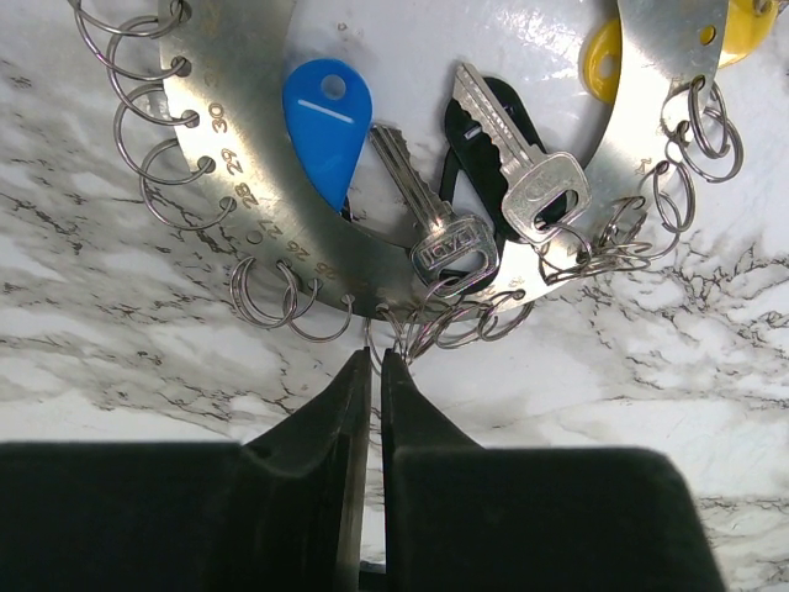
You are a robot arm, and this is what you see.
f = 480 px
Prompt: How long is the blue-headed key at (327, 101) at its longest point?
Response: 36 mm.

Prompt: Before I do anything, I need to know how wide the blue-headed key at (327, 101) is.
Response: 19 mm.

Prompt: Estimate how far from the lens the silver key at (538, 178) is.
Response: 134 mm.

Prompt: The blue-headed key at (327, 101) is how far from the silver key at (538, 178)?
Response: 60 mm.

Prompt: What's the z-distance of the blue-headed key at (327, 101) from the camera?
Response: 119 mm.

